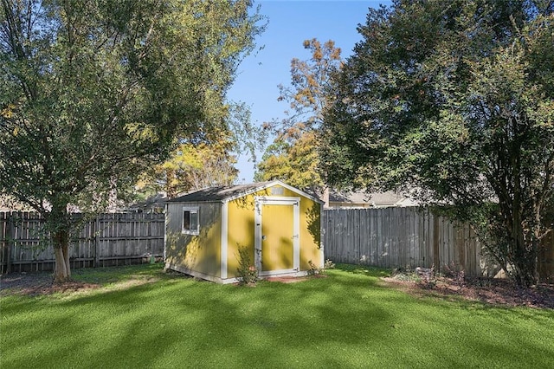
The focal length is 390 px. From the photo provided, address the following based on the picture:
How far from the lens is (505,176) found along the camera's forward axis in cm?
760

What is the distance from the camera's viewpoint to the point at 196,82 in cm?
771

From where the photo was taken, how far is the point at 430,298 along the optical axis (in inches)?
274

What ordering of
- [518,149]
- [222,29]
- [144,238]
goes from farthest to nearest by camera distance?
[144,238], [222,29], [518,149]

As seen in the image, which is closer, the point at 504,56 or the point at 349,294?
the point at 504,56

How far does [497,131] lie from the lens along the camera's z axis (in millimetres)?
6367

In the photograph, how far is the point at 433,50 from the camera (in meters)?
7.05

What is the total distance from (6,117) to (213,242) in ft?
15.1

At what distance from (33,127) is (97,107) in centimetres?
122

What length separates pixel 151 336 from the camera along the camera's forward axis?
16.2 ft

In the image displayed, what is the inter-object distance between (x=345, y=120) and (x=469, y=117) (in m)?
2.53

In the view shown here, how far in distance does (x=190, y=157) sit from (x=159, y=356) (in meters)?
14.6

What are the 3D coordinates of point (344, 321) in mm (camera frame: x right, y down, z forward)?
(968, 1954, 5531)

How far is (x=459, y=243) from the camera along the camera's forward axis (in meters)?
9.22

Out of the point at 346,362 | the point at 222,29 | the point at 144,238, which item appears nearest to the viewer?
the point at 346,362

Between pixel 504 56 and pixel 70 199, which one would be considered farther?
pixel 70 199

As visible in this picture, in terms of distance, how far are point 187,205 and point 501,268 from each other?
24.7 ft

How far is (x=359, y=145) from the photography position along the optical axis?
798cm

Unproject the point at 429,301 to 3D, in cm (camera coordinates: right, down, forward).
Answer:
(266, 203, 676)

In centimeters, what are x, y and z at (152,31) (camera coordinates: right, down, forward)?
(-241, -296, 753)

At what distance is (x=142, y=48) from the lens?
754 cm

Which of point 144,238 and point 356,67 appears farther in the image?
point 144,238

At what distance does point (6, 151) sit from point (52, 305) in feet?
9.54
